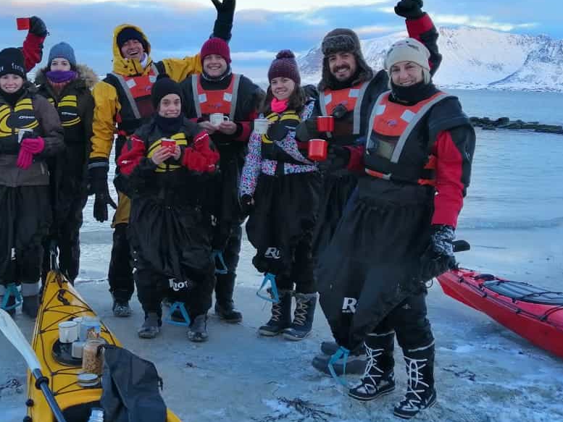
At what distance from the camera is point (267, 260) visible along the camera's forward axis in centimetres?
509

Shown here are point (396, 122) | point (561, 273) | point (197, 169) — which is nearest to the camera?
point (396, 122)

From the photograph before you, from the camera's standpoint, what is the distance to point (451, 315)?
6.43 m

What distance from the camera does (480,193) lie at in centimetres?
1599

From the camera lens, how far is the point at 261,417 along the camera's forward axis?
157 inches

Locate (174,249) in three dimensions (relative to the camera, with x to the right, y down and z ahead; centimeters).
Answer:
(-80, 28, 482)

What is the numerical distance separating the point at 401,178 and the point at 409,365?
1.13 m

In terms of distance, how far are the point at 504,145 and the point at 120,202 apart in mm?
27963

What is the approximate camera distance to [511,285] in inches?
244

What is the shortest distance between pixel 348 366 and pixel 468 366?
3.07ft

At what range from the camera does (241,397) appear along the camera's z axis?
4.25 m

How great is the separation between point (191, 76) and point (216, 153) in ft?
2.71

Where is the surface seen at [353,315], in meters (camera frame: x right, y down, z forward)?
(0.40, 0.60, 4.07)

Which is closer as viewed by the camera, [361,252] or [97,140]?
[361,252]

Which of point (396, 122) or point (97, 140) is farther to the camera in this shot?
point (97, 140)

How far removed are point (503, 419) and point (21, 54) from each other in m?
4.11

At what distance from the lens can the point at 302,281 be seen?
5.32m

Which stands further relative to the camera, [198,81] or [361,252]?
[198,81]

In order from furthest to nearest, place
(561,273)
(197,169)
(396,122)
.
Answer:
1. (561,273)
2. (197,169)
3. (396,122)

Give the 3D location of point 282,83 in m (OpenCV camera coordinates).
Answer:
(0.00, -0.95, 4.83)

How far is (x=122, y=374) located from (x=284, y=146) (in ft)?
7.61

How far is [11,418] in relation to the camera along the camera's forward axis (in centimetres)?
373

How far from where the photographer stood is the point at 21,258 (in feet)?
16.2
